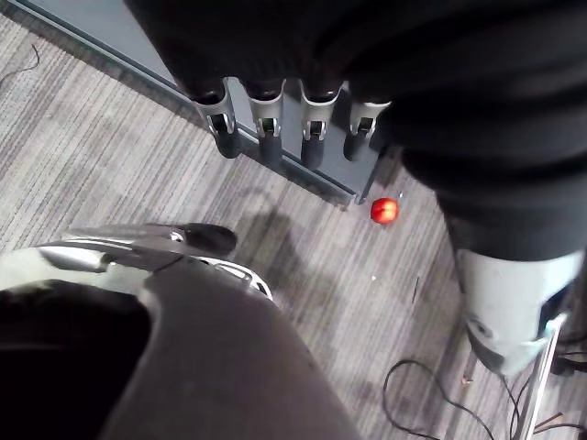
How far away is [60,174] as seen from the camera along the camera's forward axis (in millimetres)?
508

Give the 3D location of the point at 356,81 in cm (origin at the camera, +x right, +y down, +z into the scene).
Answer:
(1.3, -3.5, 6.7)

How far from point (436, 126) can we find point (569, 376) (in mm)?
1201

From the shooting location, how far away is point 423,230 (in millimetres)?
738

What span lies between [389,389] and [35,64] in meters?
1.001

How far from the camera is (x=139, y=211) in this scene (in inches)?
21.72

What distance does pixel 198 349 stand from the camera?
10.0 centimetres

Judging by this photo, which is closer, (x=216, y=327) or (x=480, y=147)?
(x=480, y=147)

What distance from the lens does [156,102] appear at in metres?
0.573

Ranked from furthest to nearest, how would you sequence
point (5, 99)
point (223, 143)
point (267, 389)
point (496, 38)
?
point (5, 99)
point (223, 143)
point (267, 389)
point (496, 38)

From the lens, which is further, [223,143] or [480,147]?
[223,143]

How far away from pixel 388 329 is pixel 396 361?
8.3 cm

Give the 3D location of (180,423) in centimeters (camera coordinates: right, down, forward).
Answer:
(-3.2, 5.1, 7.3)

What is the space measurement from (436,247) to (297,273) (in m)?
0.385

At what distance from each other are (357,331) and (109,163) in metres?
0.641

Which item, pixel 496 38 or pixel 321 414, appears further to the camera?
pixel 321 414

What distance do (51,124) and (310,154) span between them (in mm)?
585

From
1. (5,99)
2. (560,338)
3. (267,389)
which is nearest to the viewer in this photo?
(267,389)

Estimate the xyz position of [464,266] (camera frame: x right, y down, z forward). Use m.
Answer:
(0.052, 0.012, 0.089)

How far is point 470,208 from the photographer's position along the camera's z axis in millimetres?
70

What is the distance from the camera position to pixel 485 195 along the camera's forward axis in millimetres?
65

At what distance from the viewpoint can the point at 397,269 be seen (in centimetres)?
71.0

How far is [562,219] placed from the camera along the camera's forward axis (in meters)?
0.063
